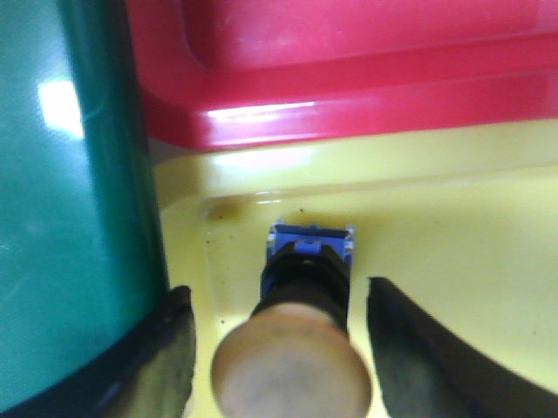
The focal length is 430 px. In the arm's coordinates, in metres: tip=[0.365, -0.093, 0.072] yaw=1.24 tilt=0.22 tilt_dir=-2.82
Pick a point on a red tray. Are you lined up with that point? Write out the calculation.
Red tray: pixel (349, 78)
Going straight down, the gripper lands at: (287, 316)
Offset right in the picture ≈ 0.017 m
Offset up in the picture ≈ 0.065 m
Picture right, in the arm's axes = (cos(yaw), sin(yaw)) = (cos(1.24), sin(1.24)) = (0.325, 0.946)
Picture up, in the arm's axes = (-sin(yaw), cos(yaw)) = (-0.946, 0.325)
Move = offset right × picture right + offset up × picture up = 0.017 × (0.325, 0.946) + 0.065 × (-0.946, 0.325) = (-0.056, 0.037) m
Target = tip + move = (0.365, -0.093) + (-0.056, 0.037) = (0.309, -0.056) m
Length of the move = √((-0.056)² + 0.037²) = 0.067 m
Lined up (within 0.02 m)? 0.067 ≥ 0.02, so no
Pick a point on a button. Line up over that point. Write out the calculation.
Button: pixel (301, 348)
Going straight down, the gripper lands at: (287, 316)
Offset right in the picture ≈ 0.006 m
Offset up in the picture ≈ 0.001 m
Picture right, in the arm's axes = (cos(yaw), sin(yaw)) = (cos(1.24), sin(1.24)) = (0.325, 0.946)
Picture up, in the arm's axes = (-sin(yaw), cos(yaw)) = (-0.946, 0.325)
Move = offset right × picture right + offset up × picture up = 0.006 × (0.325, 0.946) + 0.001 × (-0.946, 0.325) = (0.001, 0.006) m
Target = tip + move = (0.365, -0.093) + (0.001, 0.006) = (0.366, -0.087) m
Length of the move = √(0.001² + 0.006²) = 0.006 m
Lined up to begin with (within 0.02 m)? 0.006 < 0.02, so yes
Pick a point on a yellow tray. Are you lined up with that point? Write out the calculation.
Yellow tray: pixel (453, 236)
Going straight down, the gripper lands at: (287, 316)
Offset right in the picture ≈ 0.057 m
Offset up in the picture ≈ 0.006 m
Picture right, in the arm's axes = (cos(yaw), sin(yaw)) = (cos(1.24), sin(1.24)) = (0.325, 0.946)
Picture up, in the arm's axes = (-sin(yaw), cos(yaw)) = (-0.946, 0.325)
Move = offset right × picture right + offset up × picture up = 0.057 × (0.325, 0.946) + 0.006 × (-0.946, 0.325) = (0.013, 0.056) m
Target = tip + move = (0.365, -0.093) + (0.013, 0.056) = (0.378, -0.037) m
Length of the move = √(0.013² + 0.056²) = 0.057 m
Lined up (within 0.02 m)? 0.057 ≥ 0.02, so no
